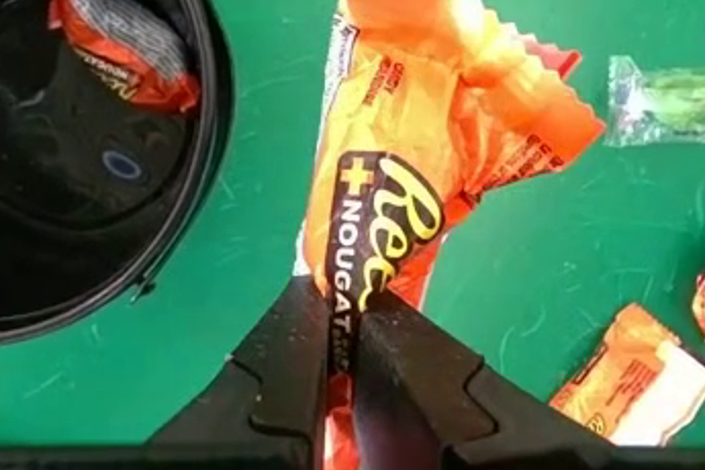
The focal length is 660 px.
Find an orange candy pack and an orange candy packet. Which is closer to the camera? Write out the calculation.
Orange candy pack: at (456, 117), depth ≈ 10.4 cm
Orange candy packet: at (642, 387), depth ≈ 28.2 cm
Depths: 10.4 < 28.2
Answer: orange candy pack
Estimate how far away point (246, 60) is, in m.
0.295
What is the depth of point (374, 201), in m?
0.099
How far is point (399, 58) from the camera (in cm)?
10.4
